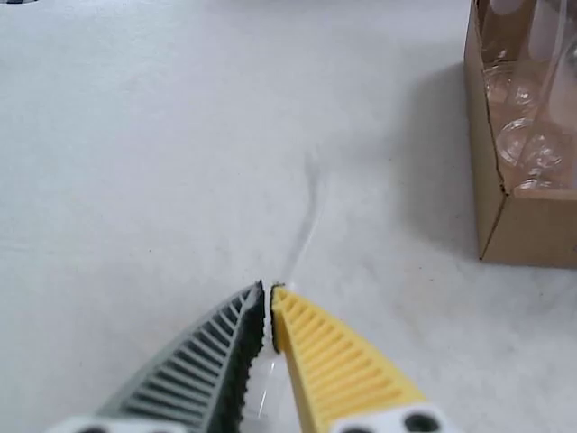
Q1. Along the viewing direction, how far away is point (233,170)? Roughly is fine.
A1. Estimated at 10 inches.

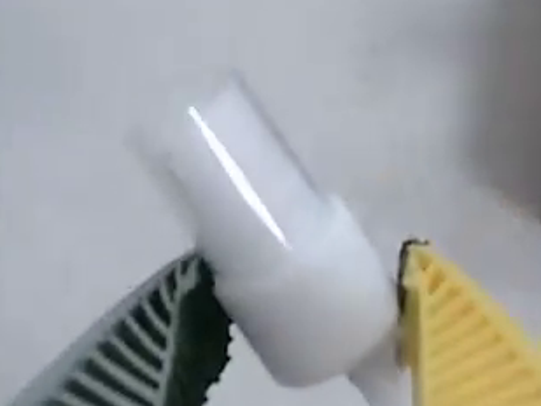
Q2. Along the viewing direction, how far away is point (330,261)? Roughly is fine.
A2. Estimated at 5 inches.

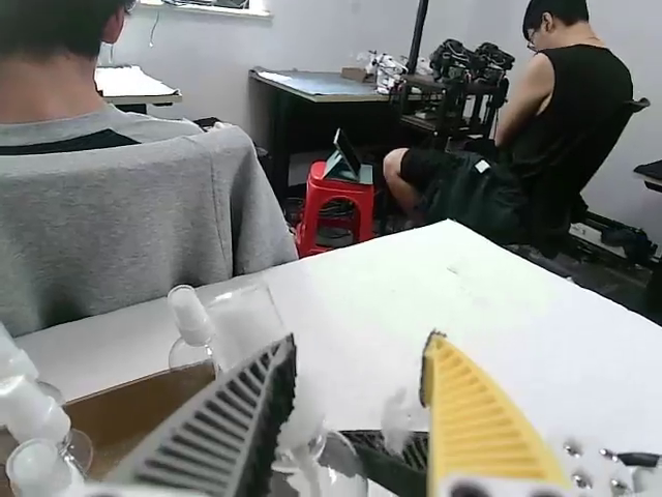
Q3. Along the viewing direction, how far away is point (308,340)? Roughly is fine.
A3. Estimated at 21 inches.

